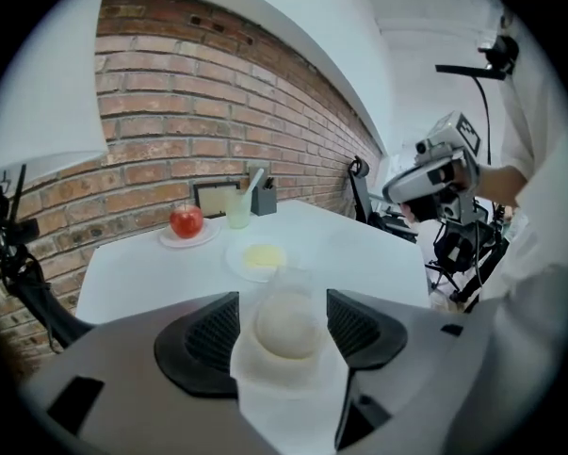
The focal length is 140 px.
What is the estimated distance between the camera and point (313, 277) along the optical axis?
224mm

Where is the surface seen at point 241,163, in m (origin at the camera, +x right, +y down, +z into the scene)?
(-0.137, -0.206, 0.427)

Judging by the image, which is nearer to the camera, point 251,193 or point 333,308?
point 333,308

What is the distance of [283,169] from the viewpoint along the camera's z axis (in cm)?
57.2

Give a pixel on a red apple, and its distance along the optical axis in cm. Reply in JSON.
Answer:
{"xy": [186, 220], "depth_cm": 26.1}

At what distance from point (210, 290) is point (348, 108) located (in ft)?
4.14

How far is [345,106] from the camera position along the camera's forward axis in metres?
0.76

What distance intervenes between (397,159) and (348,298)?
414.0 centimetres

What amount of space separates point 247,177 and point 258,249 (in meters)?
0.29

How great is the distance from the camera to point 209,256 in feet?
0.81

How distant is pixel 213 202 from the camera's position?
0.39 metres

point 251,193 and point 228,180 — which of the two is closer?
point 251,193

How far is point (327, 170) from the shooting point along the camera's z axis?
86.2 cm

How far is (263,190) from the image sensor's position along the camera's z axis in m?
0.44

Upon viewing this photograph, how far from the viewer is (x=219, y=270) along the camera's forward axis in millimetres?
219

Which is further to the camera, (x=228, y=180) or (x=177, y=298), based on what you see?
(x=228, y=180)

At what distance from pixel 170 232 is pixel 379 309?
397 millimetres

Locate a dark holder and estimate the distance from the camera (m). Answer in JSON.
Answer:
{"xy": [263, 198], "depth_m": 0.445}

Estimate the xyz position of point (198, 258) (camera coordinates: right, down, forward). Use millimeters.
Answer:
(-158, 57, 237)

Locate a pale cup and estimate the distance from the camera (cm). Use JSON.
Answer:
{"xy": [236, 208], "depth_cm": 34.1}
